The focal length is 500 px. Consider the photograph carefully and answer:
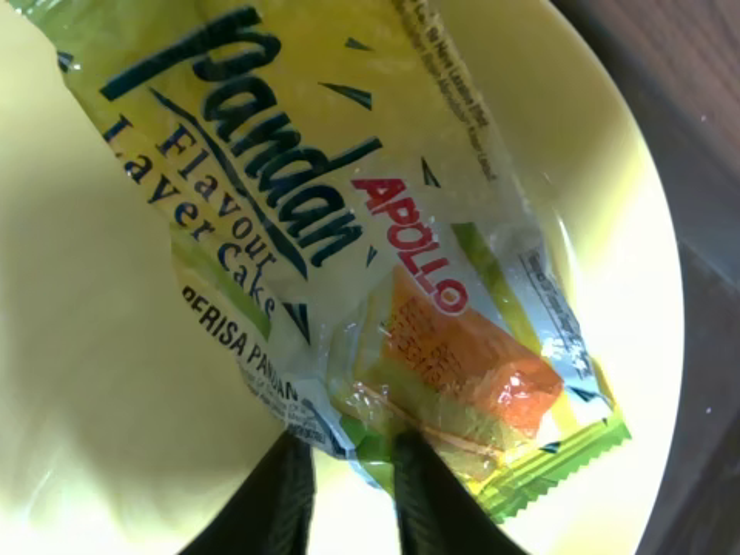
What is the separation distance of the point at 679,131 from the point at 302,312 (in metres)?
0.11

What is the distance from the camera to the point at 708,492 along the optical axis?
0.18m

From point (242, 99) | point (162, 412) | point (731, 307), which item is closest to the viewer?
point (242, 99)

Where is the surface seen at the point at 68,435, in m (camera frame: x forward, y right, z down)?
(0.085, -0.053, 0.028)

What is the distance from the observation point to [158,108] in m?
0.07

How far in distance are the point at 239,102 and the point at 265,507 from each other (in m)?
0.05

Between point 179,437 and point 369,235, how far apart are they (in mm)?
55

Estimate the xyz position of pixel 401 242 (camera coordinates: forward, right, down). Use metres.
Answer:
(0.078, 0.005, -0.005)

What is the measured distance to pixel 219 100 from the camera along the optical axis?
0.217 ft

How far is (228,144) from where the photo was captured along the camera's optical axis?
6.8cm

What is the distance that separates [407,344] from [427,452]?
0.69 inches

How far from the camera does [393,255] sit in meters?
0.08

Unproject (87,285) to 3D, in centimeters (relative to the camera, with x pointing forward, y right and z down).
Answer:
(8.0, -4.7, 0.1)

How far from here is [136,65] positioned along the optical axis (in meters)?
0.06

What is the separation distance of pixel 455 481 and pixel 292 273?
3.9cm

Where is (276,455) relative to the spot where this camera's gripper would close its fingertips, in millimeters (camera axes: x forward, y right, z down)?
(-15, -10, -5)

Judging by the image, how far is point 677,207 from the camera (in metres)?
0.14

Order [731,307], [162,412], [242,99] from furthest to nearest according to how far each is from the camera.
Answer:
[731,307] > [162,412] > [242,99]

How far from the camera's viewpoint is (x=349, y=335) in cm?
8.1

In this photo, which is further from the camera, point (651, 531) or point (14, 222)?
point (651, 531)

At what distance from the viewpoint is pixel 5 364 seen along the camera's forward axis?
3.05 inches

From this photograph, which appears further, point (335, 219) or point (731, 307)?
point (731, 307)

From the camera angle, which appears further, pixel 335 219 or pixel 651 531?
pixel 651 531

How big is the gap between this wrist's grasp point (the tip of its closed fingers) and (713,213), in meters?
0.12

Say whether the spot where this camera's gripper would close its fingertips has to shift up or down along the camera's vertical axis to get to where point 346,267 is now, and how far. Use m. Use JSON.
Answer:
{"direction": "up", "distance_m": 0.036}

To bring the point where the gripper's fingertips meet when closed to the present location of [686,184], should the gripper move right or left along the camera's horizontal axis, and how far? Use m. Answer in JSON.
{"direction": "right", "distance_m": 0.089}
